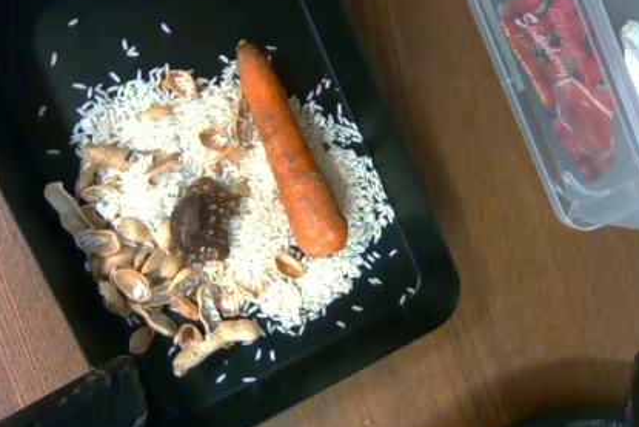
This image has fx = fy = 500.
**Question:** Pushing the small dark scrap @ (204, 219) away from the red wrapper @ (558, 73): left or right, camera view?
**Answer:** left

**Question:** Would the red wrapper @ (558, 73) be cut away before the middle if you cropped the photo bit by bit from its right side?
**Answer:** yes

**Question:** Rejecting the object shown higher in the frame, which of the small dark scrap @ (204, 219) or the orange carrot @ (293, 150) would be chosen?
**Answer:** the small dark scrap

